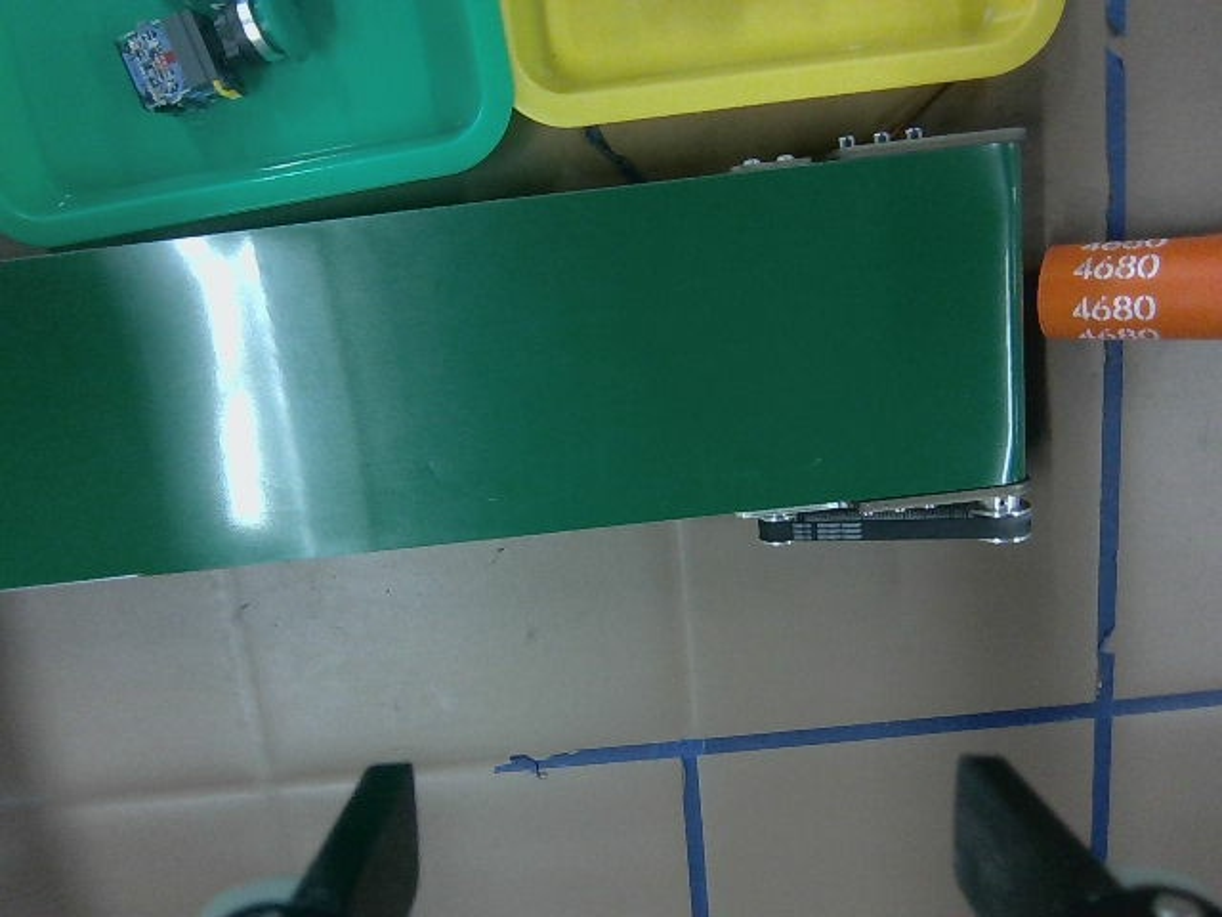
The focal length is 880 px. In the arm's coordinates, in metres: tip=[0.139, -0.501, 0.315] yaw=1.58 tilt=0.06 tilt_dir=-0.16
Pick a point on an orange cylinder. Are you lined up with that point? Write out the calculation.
Orange cylinder: pixel (1138, 287)
Going straight down, the gripper lands at: (649, 503)
Offset right in the image ≈ 0.221 m
Offset up in the image ≈ 0.094 m
Image right, in the arm's axes = (cos(yaw), sin(yaw)) = (cos(1.58), sin(1.58)) = (-0.009, 1.000)
Image up, in the arm's axes = (-sin(yaw), cos(yaw)) = (-1.000, -0.009)
Move = offset right · image right + offset up · image up = 0.221 · (-0.009, 1.000) + 0.094 · (-1.000, -0.009) = (-0.096, 0.220) m
Target = tip + move = (0.139, -0.501) + (-0.096, 0.220) = (0.043, -0.281) m
Length of the move = √((-0.096)² + 0.220²) = 0.240 m
Lined up (within 0.02 m)? 0.240 ≥ 0.02, so no
